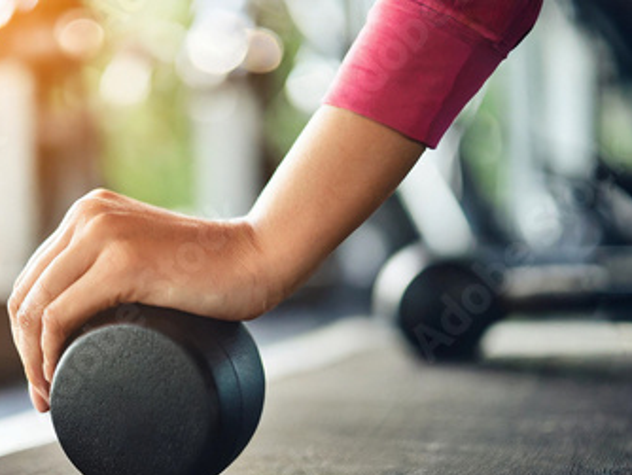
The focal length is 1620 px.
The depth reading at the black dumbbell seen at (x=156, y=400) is 79.0 centimeters.
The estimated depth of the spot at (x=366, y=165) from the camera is 81.2 centimeters.
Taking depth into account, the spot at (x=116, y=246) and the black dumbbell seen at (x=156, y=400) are 7.8 centimeters apart.
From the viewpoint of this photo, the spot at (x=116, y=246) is 79.5 centimeters away.
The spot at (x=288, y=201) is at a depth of 81.3 centimeters.
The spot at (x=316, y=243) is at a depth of 80.9 centimeters.
